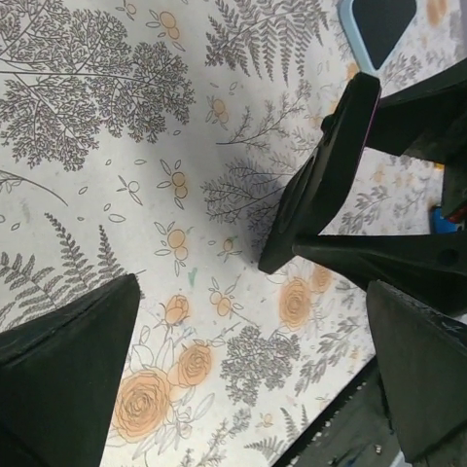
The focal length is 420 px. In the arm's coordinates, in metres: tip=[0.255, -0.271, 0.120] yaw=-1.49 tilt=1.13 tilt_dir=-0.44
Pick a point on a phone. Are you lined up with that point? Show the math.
Phone: pixel (375, 19)
Where the gripper would land if it went straight down: (104, 276)
Gap right in the image ≈ 0.262 m
Gap up in the image ≈ 0.241 m
Image right, in the arm's axes = (cos(yaw), sin(yaw)) = (cos(-1.49), sin(-1.49)) = (0.081, -0.997)
Image up, in the arm's axes = (-sin(yaw), cos(yaw)) = (0.997, 0.081)
Move = gap right × image right + gap up × image up = 0.262 × (0.081, -0.997) + 0.241 × (0.997, 0.081) = (0.261, -0.242) m
Target = tip + move = (0.255, -0.271) + (0.261, -0.242) = (0.516, -0.513) m
Distance to move = √(0.261² + (-0.242)²) = 0.356 m
Lined up (within 0.02 m)? 0.356 ≥ 0.02, so no
